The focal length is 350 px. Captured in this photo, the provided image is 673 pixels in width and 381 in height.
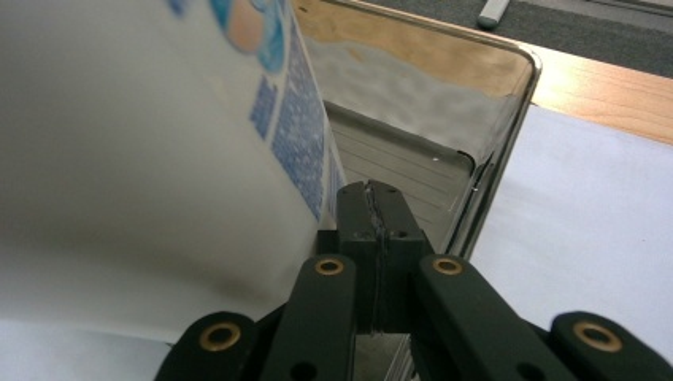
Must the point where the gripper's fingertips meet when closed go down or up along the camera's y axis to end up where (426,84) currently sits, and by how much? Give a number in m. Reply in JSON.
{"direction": "up", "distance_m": 0.060}

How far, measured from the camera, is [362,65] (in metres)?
0.187

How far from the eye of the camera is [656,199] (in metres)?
0.182

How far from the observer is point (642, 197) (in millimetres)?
183

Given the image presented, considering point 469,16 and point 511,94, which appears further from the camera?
point 469,16

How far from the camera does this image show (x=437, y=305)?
63 mm

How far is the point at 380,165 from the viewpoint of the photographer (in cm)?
20.3

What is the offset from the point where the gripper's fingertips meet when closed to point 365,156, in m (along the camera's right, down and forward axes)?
(0.009, -0.027, 0.094)

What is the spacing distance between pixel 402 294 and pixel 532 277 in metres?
0.120

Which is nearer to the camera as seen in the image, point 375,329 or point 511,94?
point 375,329

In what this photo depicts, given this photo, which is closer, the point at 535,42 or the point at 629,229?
the point at 629,229

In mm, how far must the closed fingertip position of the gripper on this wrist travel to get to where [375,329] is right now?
41

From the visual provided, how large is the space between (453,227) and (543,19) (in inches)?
51.81

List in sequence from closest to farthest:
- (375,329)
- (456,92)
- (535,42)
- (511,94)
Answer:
(375,329)
(511,94)
(456,92)
(535,42)

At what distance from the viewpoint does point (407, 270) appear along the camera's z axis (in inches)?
3.16

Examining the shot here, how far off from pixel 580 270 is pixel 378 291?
0.461 ft

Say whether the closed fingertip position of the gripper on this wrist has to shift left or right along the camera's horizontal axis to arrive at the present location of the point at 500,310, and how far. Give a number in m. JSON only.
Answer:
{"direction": "right", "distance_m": 0.019}

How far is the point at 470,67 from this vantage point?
15.7 centimetres

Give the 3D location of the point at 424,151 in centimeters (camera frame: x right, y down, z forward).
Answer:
(5.2, -2.3, 20.4)

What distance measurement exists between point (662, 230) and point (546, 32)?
1.220 meters

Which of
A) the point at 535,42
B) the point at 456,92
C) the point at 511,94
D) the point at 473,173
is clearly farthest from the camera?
the point at 535,42

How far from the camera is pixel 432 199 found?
19.1 cm

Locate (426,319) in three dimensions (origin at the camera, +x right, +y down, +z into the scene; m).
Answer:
(0.019, 0.027, 0.071)

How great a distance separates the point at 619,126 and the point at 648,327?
0.443 feet

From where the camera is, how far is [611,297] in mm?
161

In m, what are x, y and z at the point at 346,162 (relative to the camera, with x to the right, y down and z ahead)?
(0.007, -0.016, 0.206)
